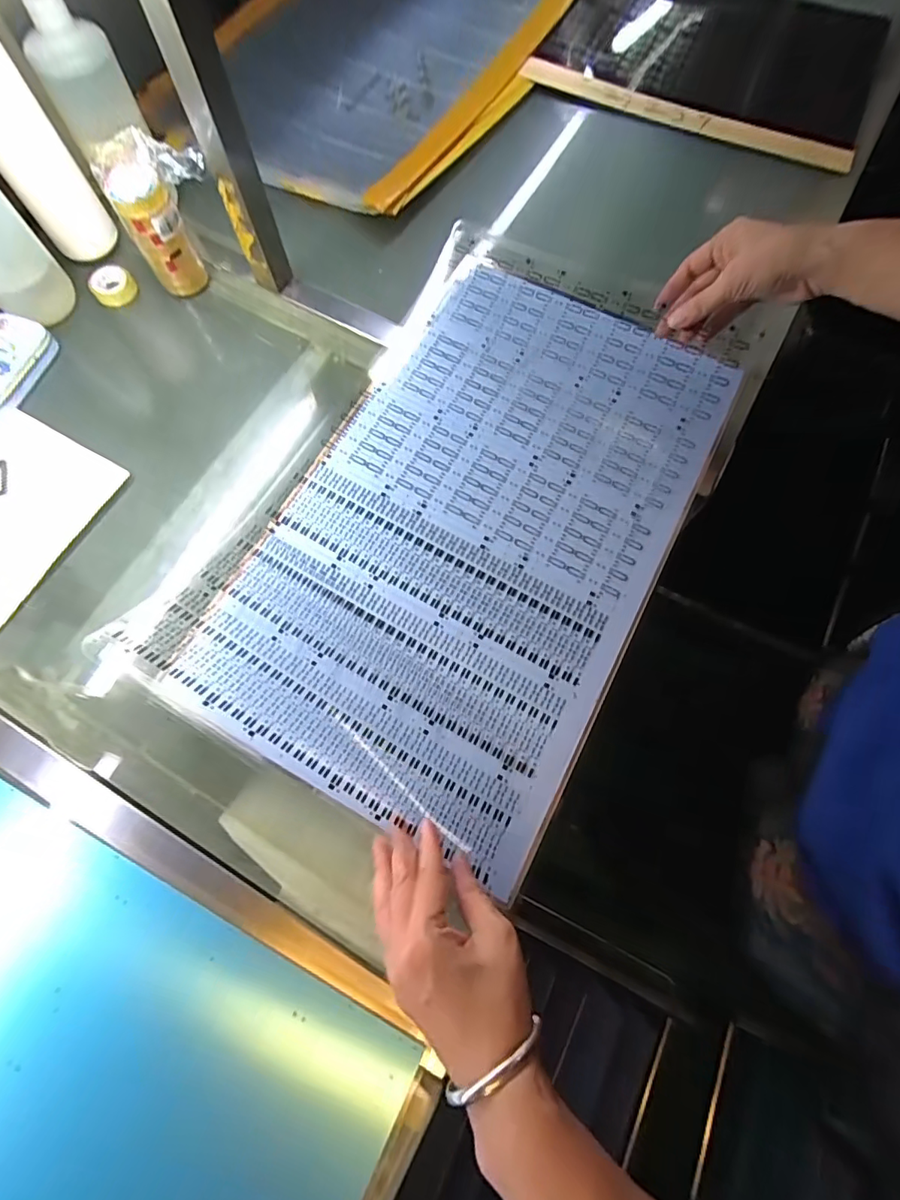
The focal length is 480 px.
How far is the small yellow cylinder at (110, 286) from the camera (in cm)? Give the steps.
Edge pixels: (88, 287), (138, 287)
Physical size: about 5.4 cm
Apparent size = 138 - 88 = 50 px
Depth = focal length * physical size / apparent size = 480 * 5.4 / 50 = 51.8 cm
